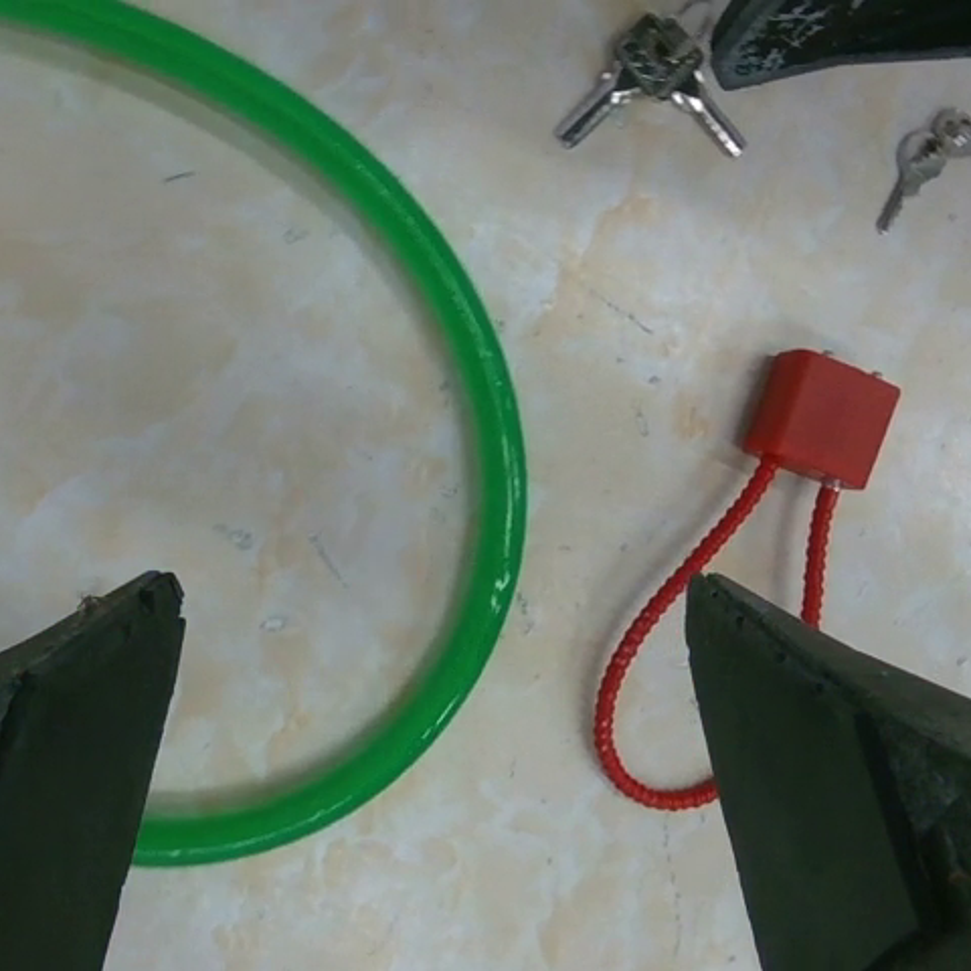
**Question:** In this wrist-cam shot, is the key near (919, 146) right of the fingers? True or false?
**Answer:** true

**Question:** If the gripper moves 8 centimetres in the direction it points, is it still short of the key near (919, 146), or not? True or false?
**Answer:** true

